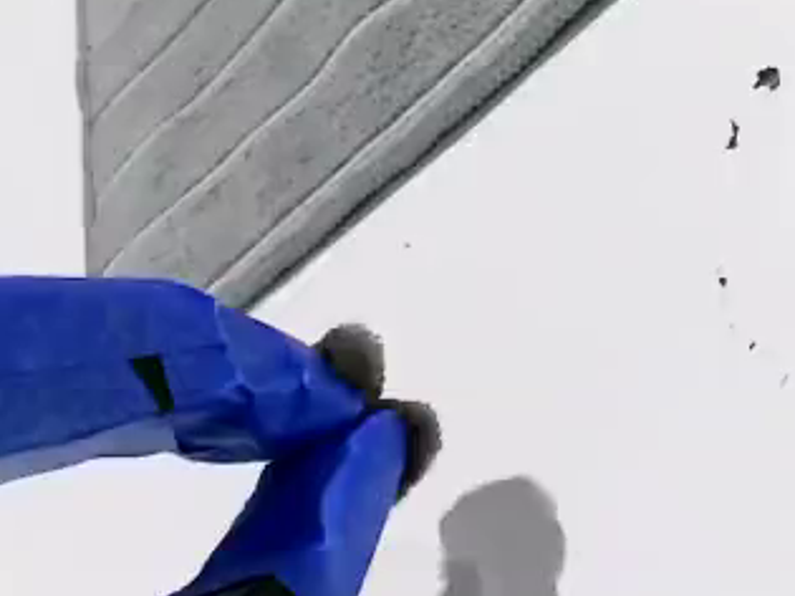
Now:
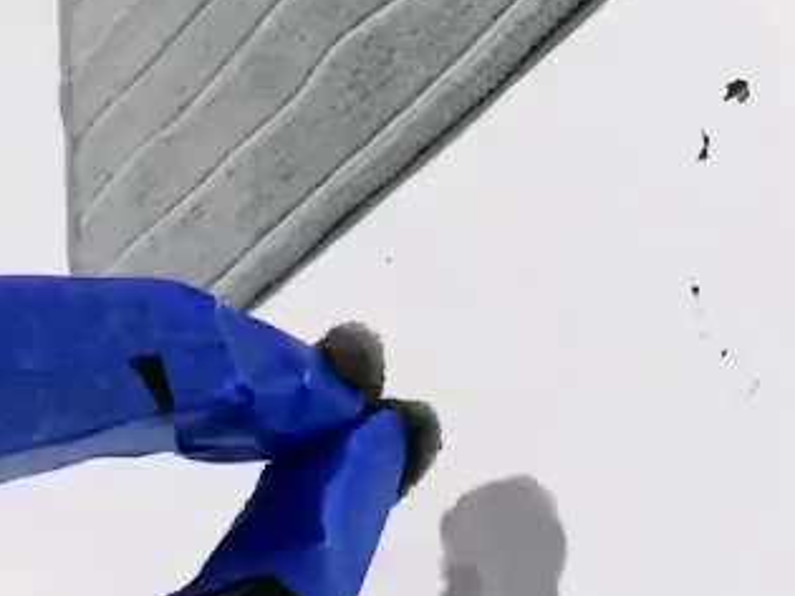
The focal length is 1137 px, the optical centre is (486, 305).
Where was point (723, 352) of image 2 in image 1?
[750, 345]
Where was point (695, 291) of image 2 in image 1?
[722, 283]
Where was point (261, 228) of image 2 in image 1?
[280, 209]
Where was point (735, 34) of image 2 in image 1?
[765, 17]
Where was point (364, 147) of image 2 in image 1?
[384, 131]
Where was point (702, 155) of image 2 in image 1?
[731, 144]
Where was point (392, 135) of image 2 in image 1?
[413, 118]
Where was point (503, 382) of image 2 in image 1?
[524, 371]
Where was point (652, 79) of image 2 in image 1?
[680, 65]
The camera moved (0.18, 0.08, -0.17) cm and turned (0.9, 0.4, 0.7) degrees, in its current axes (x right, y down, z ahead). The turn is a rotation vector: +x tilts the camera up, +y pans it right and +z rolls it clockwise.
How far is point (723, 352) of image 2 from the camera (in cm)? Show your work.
In image 1: (750, 345)
Lens distortion: small
Without the rotation = (750, 345) rotated by (-0.9, -0.4, -0.7) degrees = (742, 360)
Shift in x = 742 - 723 = 19 px
Pixels from centre = 742 - 486 = 256 px
Depth = (focal length * move right - pixels from centre * move ahead) / shift = (1137 * 0.18 - 256 * (-0.17)) / 19 = (204.66 - (-43.52)) / 19 = 248.18 / 19 = 13.1 cm
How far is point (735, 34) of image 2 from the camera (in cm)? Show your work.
In image 1: (765, 17)
Lens distortion: small
Without the rotation = (765, 17) rotated by (-0.9, -0.4, -0.7) degrees = (752, 33)
Shift in x = 752 - 735 = 17 px
Pixels from centre = 752 - 486 = 266 px
Depth = (focal length * move right - pixels from centre * move ahead) / shift = (1137 * 0.18 - 266 * (-0.17)) / 17 = (204.66 - (-45.22)) / 17 = 249.88 / 17 = 14.7 cm
